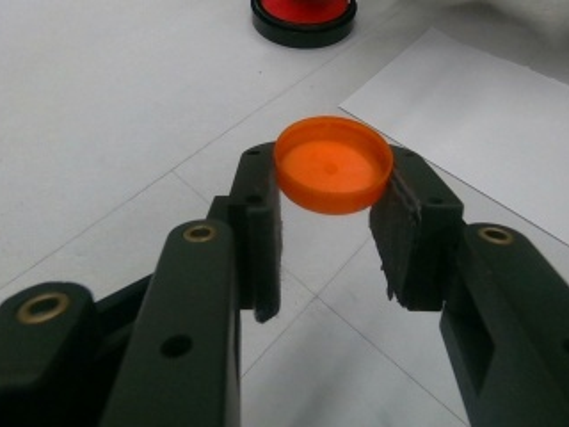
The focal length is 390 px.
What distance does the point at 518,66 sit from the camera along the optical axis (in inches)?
9.34

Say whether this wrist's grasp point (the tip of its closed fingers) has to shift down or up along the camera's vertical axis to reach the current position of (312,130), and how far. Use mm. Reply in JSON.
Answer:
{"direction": "up", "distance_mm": 19}

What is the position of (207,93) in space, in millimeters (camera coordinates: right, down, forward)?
(-43, -67, 219)

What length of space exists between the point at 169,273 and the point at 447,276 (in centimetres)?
6.0

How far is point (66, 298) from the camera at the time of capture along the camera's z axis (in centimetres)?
6.3

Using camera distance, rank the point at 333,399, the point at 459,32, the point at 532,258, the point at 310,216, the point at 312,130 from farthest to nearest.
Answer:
the point at 459,32 > the point at 310,216 > the point at 333,399 > the point at 312,130 > the point at 532,258

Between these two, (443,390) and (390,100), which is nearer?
(443,390)

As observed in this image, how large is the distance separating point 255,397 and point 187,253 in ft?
0.276

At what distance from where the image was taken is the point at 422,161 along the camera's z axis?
0.104m

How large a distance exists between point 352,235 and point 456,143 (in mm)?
83

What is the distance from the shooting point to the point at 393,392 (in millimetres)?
136

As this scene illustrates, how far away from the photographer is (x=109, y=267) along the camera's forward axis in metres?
0.161

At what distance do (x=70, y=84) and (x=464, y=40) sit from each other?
24.7cm

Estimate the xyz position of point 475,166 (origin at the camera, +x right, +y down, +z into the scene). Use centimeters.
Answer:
(9.7, -2.4, 19.2)

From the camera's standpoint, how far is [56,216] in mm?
174

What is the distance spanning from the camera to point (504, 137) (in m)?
0.203

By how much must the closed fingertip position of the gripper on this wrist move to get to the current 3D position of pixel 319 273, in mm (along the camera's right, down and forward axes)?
(5, 29, 53)

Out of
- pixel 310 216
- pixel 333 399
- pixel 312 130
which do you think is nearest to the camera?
pixel 312 130

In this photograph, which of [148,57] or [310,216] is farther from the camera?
[148,57]

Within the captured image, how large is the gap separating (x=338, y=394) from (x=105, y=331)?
0.302ft

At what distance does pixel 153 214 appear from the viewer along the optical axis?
0.175 m

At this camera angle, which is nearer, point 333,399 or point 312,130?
point 312,130

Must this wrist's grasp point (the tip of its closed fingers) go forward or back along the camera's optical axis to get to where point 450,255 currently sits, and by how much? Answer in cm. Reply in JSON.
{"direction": "back", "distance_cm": 2.4}

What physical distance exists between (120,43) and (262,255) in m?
0.217

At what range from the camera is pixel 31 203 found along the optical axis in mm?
177

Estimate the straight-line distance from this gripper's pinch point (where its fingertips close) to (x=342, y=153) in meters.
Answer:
0.014

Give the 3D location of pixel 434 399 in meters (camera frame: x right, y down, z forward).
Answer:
(0.053, 0.066, 0.134)
